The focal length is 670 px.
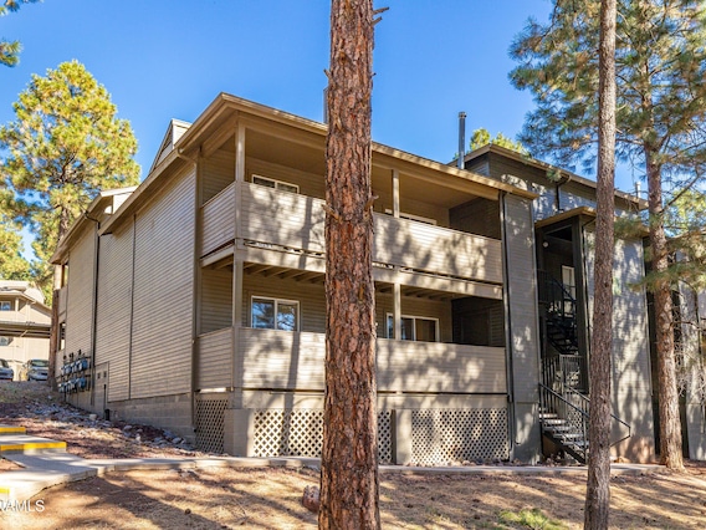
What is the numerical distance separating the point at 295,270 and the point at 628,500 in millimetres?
7346

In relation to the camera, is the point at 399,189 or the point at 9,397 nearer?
the point at 399,189

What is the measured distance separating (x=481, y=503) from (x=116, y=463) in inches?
204

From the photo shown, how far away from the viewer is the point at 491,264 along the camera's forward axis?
16349 mm

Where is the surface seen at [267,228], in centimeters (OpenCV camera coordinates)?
(-161, -70, 1265)

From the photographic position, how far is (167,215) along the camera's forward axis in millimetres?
15391

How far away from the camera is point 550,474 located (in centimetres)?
1262

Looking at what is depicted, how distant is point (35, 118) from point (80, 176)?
272cm

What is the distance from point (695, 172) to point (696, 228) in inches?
59.9

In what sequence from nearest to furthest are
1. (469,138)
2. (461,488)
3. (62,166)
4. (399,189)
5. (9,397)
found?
(461,488)
(399,189)
(9,397)
(62,166)
(469,138)

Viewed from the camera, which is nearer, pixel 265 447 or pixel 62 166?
pixel 265 447

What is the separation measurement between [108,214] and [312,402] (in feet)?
31.7

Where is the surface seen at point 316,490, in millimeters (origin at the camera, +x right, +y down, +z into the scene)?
(-444, 2729, 8080)

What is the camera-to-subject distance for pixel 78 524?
660 centimetres

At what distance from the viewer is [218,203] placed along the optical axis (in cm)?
1295

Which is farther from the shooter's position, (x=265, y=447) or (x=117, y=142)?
(x=117, y=142)

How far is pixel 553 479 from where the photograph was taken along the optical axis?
12.1 meters

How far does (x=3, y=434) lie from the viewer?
38.9 ft

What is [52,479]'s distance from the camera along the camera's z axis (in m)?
7.68

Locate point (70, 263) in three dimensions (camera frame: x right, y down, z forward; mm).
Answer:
(-10258, -68, 24100)

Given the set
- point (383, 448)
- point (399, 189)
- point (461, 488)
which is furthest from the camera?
point (399, 189)

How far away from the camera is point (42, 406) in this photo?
748 inches

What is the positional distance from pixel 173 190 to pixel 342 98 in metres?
9.76
